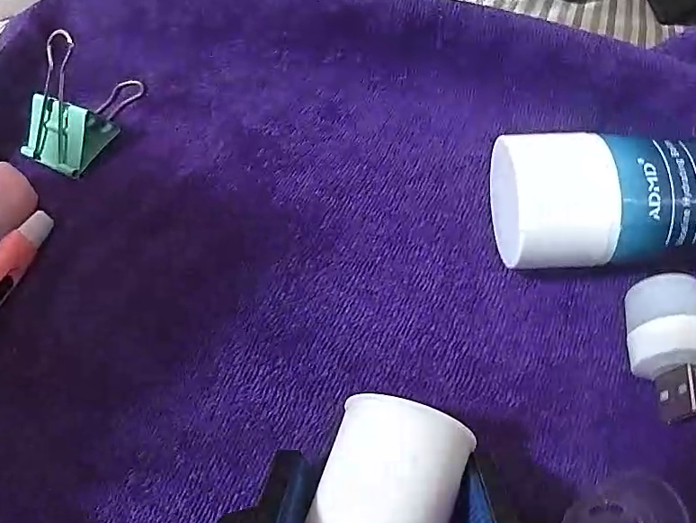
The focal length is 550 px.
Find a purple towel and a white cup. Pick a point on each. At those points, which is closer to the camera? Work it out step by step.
Purple towel: pixel (277, 244), depth ≈ 16.1 cm
White cup: pixel (392, 475), depth ≈ 10.1 cm
Compare the depths: 10.1 < 16.1
Answer: white cup
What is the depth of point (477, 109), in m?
0.176
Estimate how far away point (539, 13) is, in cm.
22.4
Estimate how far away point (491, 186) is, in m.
0.155
